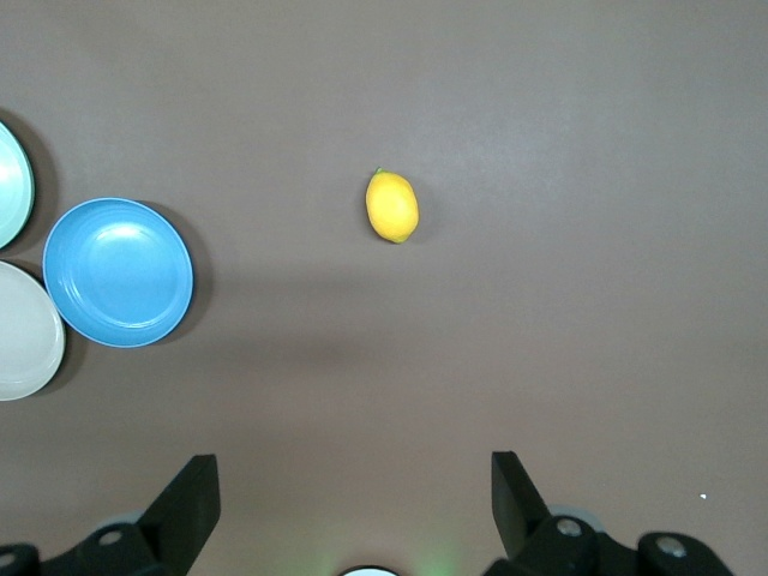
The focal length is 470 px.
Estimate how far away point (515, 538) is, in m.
0.122
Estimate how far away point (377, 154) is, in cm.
58.3
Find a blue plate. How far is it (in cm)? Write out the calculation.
Location: (115, 261)
Endpoints: (43, 273), (192, 273)
Size in the image = 192 - 43 = 149 px
Actual size: about 19.9 cm
Depth = focal length * actual size / size in the image = 470 * 19.9 / 149 = 62.8 cm
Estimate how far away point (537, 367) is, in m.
0.627
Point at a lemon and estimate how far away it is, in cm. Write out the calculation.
Location: (390, 198)
Endpoints: (392, 173), (392, 241)
Size in the image = 241 - 173 = 68 px
Actual size: about 8.1 cm
Depth = focal length * actual size / size in the image = 470 * 8.1 / 68 = 56.0 cm
